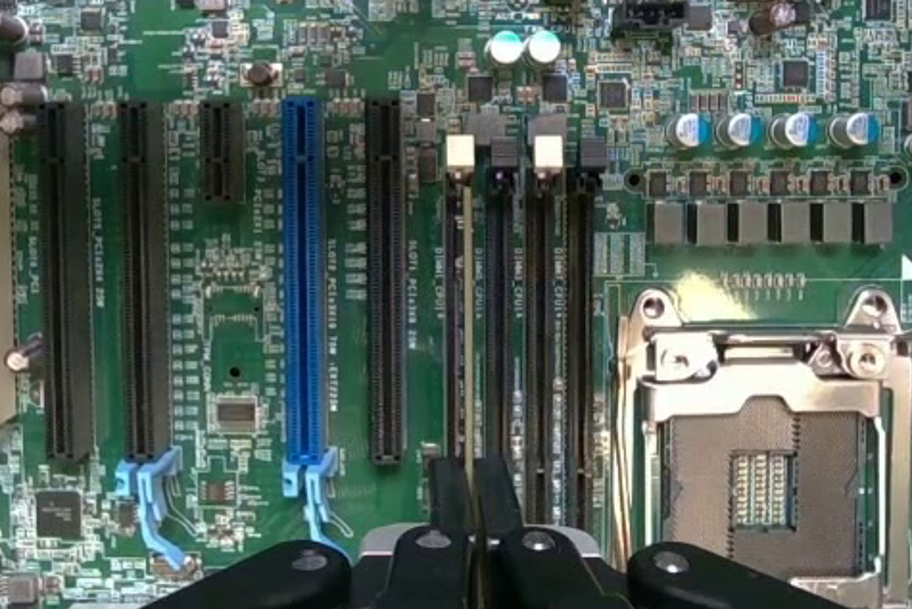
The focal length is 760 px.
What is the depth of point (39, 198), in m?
0.192
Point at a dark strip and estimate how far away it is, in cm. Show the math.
Position in the image: (62, 121)
Edge pixels: (59, 104), (70, 459)
Apparent size = sqrt((70 - 59)**2 + (459 - 104)**2) = 355 px
Physical size ~ 9.0 cm
Depth = focal length * physical size / apparent size = 760 * 9.0 / 355 = 19.3 cm
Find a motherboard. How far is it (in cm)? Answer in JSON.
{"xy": [264, 225], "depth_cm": 19.5}
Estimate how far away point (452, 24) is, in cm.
19.2
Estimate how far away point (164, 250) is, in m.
0.195
